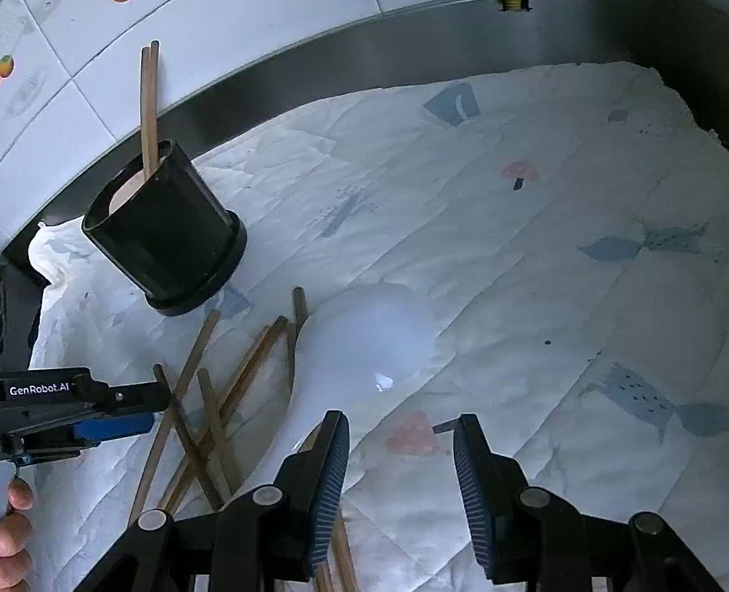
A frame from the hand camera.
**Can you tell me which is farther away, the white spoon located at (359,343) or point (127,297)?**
point (127,297)

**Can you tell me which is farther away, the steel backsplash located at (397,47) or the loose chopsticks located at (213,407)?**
steel backsplash

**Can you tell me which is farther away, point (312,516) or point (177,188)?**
point (177,188)

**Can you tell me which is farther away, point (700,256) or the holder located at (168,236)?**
holder located at (168,236)

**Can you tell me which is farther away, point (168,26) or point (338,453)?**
point (168,26)

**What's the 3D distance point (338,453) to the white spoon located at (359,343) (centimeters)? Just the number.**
10.4

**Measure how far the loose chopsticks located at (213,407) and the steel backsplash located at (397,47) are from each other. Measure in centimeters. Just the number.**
32.8

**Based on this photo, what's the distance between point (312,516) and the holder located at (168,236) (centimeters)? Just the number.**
24.8

